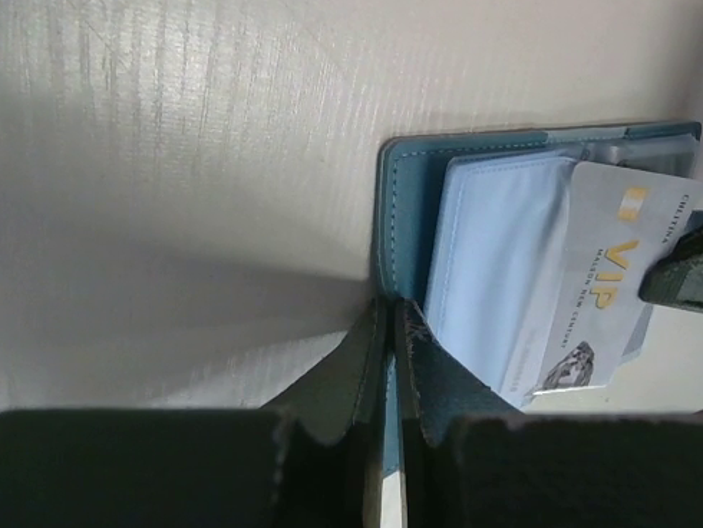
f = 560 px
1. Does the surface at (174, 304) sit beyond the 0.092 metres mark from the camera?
yes
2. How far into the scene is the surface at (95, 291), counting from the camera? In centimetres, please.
10.8 centimetres
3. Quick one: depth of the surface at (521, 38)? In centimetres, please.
14.5 centimetres
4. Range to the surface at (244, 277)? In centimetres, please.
12.5 centimetres
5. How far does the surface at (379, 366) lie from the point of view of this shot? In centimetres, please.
10.1 centimetres
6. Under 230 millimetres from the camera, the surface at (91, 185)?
yes
